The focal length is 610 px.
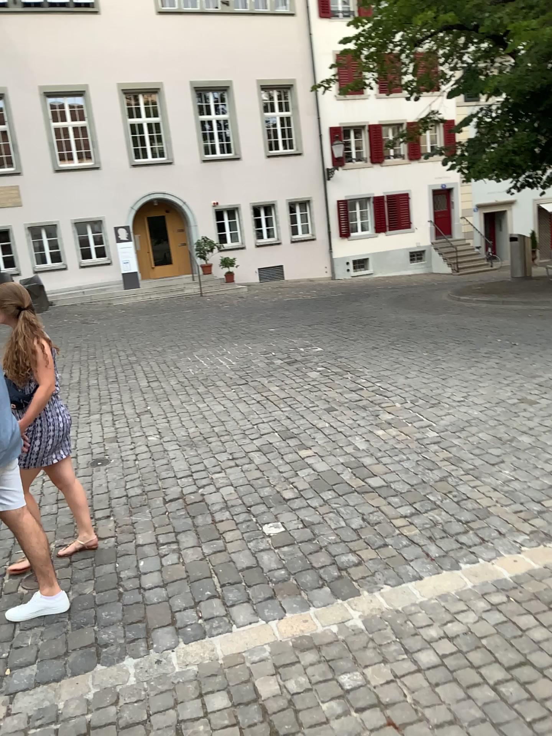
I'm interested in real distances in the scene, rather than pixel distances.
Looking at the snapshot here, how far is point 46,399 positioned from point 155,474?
1.49 m

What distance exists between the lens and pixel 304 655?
2.66 meters

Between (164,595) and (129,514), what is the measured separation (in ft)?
3.42

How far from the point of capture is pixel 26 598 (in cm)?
334

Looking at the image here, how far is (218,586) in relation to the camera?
3250mm

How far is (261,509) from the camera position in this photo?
161 inches

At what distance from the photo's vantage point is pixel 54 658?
2.80 meters

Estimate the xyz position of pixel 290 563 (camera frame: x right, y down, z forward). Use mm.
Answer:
(74, 1099, 3412)

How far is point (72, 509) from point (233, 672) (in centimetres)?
158

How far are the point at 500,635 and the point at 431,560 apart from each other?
665 mm

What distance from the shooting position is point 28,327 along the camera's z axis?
333cm

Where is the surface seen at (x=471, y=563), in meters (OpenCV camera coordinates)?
(1.03, 1.04, 3.24)

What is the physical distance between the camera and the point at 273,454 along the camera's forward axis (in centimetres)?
497

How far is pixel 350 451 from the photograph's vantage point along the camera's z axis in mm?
4879

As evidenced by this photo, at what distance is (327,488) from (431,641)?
1680mm

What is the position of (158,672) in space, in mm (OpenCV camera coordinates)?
(-512, 1322, 2643)

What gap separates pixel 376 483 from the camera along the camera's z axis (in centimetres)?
428
